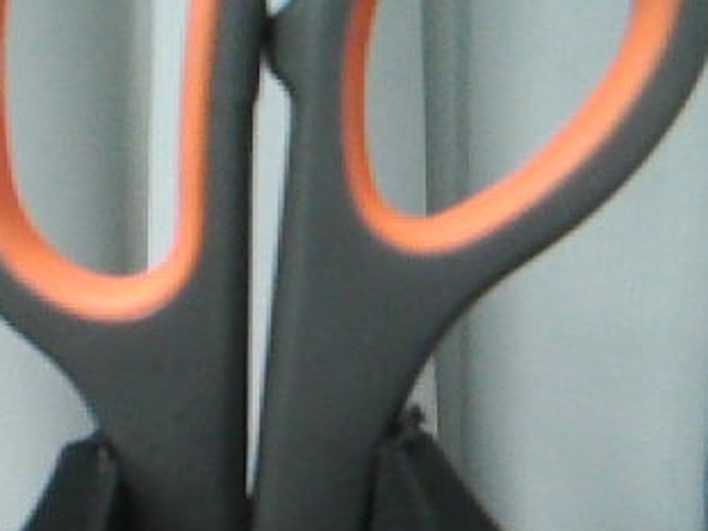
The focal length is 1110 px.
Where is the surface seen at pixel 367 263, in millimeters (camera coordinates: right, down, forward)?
(1, 0, 123)

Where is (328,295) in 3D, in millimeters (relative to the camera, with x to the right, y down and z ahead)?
(-3, 3, 121)

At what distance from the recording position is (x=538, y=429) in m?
0.468

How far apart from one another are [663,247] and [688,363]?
46 millimetres

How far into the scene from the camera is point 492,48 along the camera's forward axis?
429 millimetres

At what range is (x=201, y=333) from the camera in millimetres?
113

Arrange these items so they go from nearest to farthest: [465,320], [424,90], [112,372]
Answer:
[112,372] < [424,90] < [465,320]

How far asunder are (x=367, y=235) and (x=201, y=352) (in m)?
0.023

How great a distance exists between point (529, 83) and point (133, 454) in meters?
0.340

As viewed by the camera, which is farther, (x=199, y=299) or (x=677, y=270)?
(x=677, y=270)

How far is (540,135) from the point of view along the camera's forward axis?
43.2cm

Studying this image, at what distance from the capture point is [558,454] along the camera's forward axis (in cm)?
46.9

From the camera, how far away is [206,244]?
11.4 centimetres

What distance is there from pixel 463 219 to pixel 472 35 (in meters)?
0.316

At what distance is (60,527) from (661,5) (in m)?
0.082

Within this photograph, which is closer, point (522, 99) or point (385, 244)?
point (385, 244)

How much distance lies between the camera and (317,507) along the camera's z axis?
0.377ft

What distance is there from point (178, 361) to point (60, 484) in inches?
0.73

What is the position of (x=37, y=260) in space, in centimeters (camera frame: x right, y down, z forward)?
(-3.3, 0.0, 11.3)

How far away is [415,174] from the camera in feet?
1.383

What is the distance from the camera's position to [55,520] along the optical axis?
3.67 inches

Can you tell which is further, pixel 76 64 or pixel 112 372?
pixel 76 64

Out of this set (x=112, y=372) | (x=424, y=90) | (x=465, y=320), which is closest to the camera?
(x=112, y=372)
